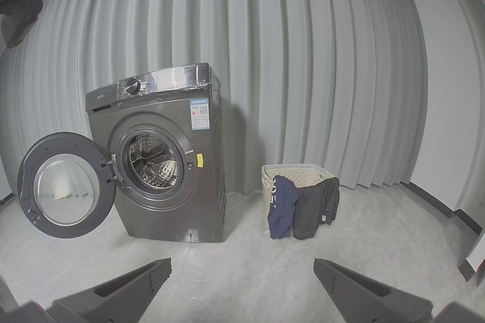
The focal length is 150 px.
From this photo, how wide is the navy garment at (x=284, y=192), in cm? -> 11.5 centimetres
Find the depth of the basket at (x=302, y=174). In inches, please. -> 37.6 inches
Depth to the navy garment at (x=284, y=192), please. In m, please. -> 0.661 metres
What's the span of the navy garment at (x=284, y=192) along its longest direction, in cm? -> 28.0 centimetres
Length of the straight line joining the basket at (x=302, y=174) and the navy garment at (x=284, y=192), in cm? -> 37.4 centimetres
